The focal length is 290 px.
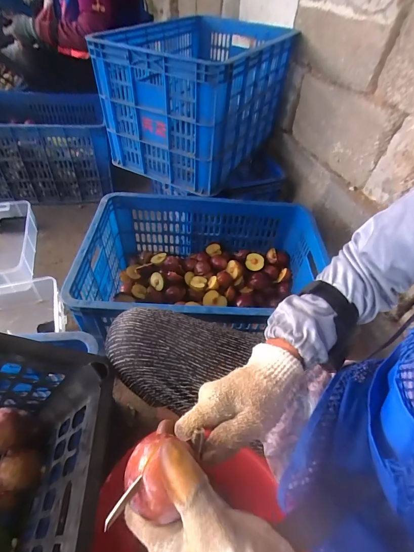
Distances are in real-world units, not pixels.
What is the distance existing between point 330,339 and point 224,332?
13.0cm

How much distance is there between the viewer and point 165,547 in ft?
0.598

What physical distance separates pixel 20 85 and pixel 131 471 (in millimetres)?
1753

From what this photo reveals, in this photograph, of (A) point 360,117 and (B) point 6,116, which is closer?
(A) point 360,117

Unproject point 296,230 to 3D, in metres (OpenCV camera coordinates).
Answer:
(0.258, -0.131, 0.838)

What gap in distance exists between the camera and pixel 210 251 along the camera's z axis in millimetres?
853

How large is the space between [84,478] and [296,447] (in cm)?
23.2

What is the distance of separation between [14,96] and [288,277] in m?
1.425

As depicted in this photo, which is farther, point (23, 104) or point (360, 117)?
point (23, 104)

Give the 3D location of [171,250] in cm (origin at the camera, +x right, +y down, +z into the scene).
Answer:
(-10.8, -7.7, 89.2)

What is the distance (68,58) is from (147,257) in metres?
1.099

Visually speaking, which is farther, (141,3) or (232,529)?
(141,3)

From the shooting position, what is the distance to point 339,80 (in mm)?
768

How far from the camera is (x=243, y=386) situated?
26.7cm

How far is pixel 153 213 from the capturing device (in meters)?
0.795

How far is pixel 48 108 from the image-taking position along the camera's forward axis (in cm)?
131.4

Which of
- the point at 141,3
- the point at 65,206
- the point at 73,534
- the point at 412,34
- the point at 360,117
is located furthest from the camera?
the point at 141,3

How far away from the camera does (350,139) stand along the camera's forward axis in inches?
29.66

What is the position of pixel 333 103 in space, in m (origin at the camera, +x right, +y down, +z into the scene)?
(0.346, -0.471, 0.795)

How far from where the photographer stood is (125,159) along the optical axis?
2.805 ft

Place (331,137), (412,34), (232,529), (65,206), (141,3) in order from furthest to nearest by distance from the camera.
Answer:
(141,3) > (65,206) > (331,137) > (412,34) > (232,529)

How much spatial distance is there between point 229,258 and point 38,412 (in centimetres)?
58.0

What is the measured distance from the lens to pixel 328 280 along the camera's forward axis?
1.120 ft
